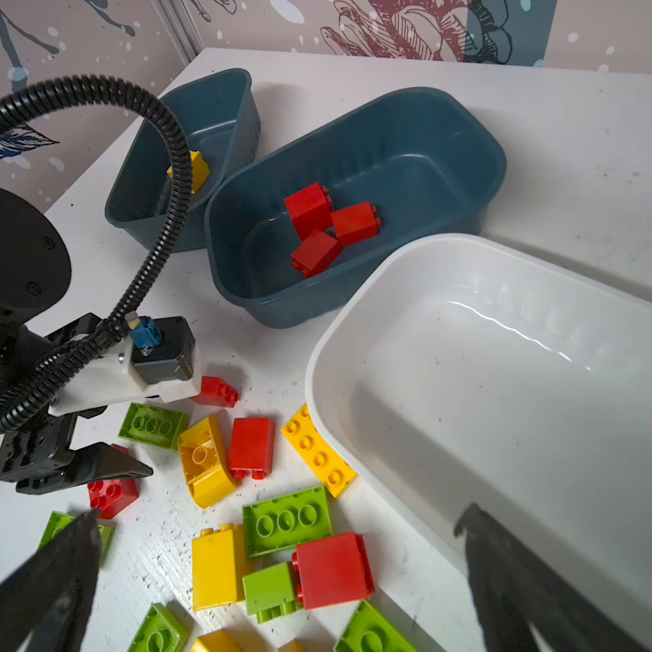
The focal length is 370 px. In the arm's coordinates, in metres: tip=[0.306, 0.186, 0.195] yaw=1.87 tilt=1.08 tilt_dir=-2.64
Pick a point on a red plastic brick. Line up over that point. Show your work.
Red plastic brick: pixel (330, 562)
Going straight down, the gripper lands at: (376, 556)
Offset right in the picture: about -0.024 m
Offset up in the picture: about -0.003 m
Picture right, in the arm's axes = (cos(yaw), sin(yaw)) = (cos(1.87), sin(1.87)) = (-0.295, 0.956)
Picture up, in the arm's axes = (-sin(yaw), cos(yaw)) = (-0.956, -0.295)
Move = offset right * picture right + offset up * picture up = -0.024 * (-0.295, 0.956) + (-0.003) * (-0.956, -0.295) = (0.010, -0.022) m
New position = tip + move = (0.306, 0.186) + (0.010, -0.022) = (0.316, 0.164) m
Distance to move = sqrt(0.010^2 + (-0.022)^2) = 0.024 m
Lined up already (within 0.02 m)? 0.024 >= 0.02, so no
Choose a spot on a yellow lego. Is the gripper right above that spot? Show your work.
Yellow lego: pixel (334, 471)
Going straight down, the gripper lands at: (376, 556)
Offset right in the picture: about -0.021 m
Offset up in the picture: about 0.048 m
Picture right, in the arm's axes = (cos(yaw), sin(yaw)) = (cos(1.87), sin(1.87)) = (-0.295, 0.956)
Picture up, in the arm's axes = (-sin(yaw), cos(yaw)) = (-0.956, -0.295)
Move = offset right * picture right + offset up * picture up = -0.021 * (-0.295, 0.956) + 0.048 * (-0.956, -0.295) = (-0.040, -0.034) m
New position = tip + move = (0.306, 0.186) + (-0.040, -0.034) = (0.266, 0.152) m
Distance to move = sqrt((-0.040)^2 + (-0.034)^2) = 0.052 m
Lined up (within 0.02 m)? 0.052 >= 0.02, so no
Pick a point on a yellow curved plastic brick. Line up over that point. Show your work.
Yellow curved plastic brick: pixel (200, 444)
Going straight down, the gripper lands at: (376, 556)
Offset right in the picture: about -0.131 m
Offset up in the picture: about 0.076 m
Picture right, in the arm's axes = (cos(yaw), sin(yaw)) = (cos(1.87), sin(1.87)) = (-0.295, 0.956)
Picture up, in the arm's axes = (-sin(yaw), cos(yaw)) = (-0.956, -0.295)
Move = offset right * picture right + offset up * picture up = -0.131 * (-0.295, 0.956) + 0.076 * (-0.956, -0.295) = (-0.034, -0.148) m
New position = tip + move = (0.306, 0.186) + (-0.034, -0.148) = (0.272, 0.038) m
Distance to move = sqrt((-0.034)^2 + (-0.148)^2) = 0.152 m
Lined up already (within 0.02 m)? 0.152 >= 0.02, so no
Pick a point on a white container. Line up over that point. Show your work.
White container: pixel (508, 388)
Going straight down, the gripper lands at: (376, 556)
Offset right in the picture: about 0.104 m
Offset up in the picture: about 0.092 m
Picture right, in the arm's axes = (cos(yaw), sin(yaw)) = (cos(1.87), sin(1.87)) = (-0.295, 0.956)
Picture up, in the arm's axes = (-sin(yaw), cos(yaw)) = (-0.956, -0.295)
Move = offset right * picture right + offset up * picture up = 0.104 * (-0.295, 0.956) + 0.092 * (-0.956, -0.295) = (-0.119, 0.072) m
New position = tip + move = (0.306, 0.186) + (-0.119, 0.072) = (0.187, 0.258) m
Distance to move = sqrt((-0.119)^2 + 0.072^2) = 0.139 m
Lined up already (within 0.02 m)? 0.139 >= 0.02, so no
